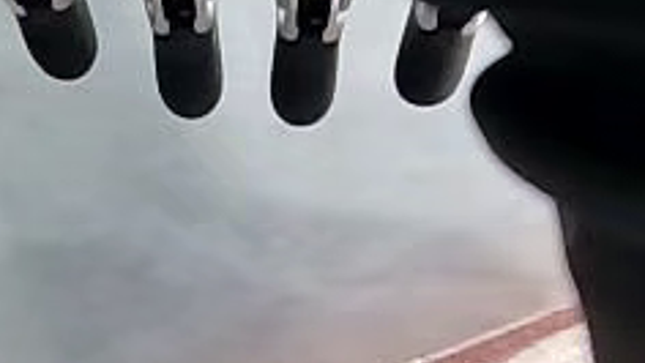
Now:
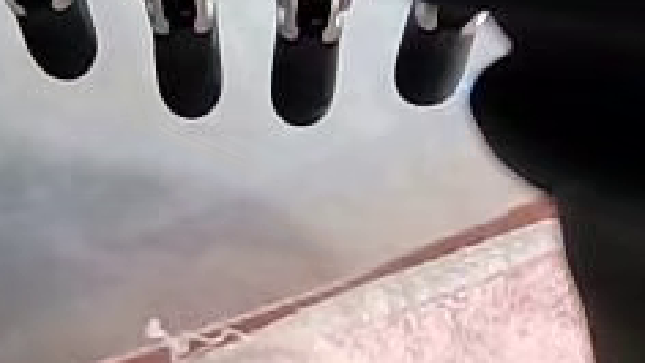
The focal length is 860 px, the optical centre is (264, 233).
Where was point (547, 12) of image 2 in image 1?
on the gripper
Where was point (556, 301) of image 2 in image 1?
out of view
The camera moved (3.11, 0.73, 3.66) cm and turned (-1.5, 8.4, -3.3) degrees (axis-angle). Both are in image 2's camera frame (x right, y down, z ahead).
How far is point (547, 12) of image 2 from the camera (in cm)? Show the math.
Match in image 1: it moves with the camera, so can't triangulate
Depth by eye ≈ 6.0 cm
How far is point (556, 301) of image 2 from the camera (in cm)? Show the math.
Match in image 1: out of view, so can't triangulate
Depth by eye ≈ 19.6 cm
